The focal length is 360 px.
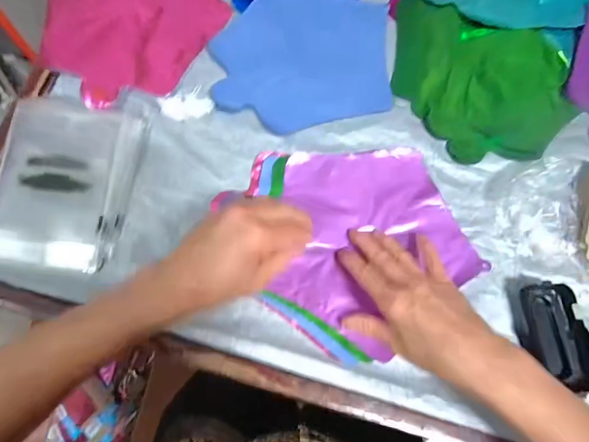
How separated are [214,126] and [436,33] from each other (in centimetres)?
33.6

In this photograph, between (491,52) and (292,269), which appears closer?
(292,269)

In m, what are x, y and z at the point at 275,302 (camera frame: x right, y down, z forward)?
(-0.022, 0.089, 0.385)

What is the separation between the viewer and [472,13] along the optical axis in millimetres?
515

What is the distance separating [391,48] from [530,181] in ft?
0.808

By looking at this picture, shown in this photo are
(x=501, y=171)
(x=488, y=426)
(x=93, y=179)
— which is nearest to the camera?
(x=488, y=426)

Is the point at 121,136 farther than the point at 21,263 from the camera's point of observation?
Yes

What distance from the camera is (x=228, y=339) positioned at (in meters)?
0.364

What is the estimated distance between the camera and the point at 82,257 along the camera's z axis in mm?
371

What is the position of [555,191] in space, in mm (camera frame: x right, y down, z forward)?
(302, -35, 430)

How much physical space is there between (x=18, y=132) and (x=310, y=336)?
40.2cm

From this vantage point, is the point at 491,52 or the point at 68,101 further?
the point at 491,52

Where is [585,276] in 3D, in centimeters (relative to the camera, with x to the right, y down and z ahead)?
(31.4, 6.0, 40.4)

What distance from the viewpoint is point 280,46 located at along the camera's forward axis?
1.542 ft

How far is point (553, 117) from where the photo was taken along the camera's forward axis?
0.473 metres

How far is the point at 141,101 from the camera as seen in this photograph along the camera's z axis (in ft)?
1.417

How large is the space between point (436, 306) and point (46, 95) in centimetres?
49.0

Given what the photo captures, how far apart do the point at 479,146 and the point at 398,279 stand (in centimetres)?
22.9

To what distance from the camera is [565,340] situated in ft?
1.304

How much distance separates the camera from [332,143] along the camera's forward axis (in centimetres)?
44.5

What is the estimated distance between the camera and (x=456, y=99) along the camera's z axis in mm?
476

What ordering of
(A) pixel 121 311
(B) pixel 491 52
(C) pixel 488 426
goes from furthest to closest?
(B) pixel 491 52, (C) pixel 488 426, (A) pixel 121 311

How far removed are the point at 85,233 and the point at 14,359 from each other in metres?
0.162
